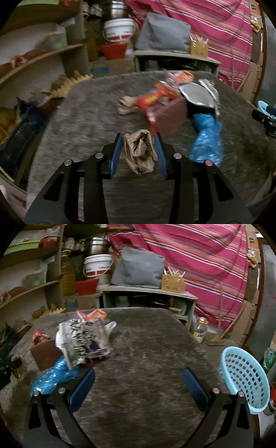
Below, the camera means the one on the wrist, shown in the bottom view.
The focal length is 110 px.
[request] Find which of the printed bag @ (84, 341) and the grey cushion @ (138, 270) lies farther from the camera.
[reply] grey cushion
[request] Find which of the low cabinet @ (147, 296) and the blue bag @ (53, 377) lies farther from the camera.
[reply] low cabinet
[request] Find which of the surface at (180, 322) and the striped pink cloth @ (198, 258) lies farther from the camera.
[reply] striped pink cloth @ (198, 258)
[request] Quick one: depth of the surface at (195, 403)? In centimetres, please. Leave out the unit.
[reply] 13.7
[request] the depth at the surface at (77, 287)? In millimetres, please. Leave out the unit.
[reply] 716
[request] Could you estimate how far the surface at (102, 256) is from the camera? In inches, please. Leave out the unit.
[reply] 29.2
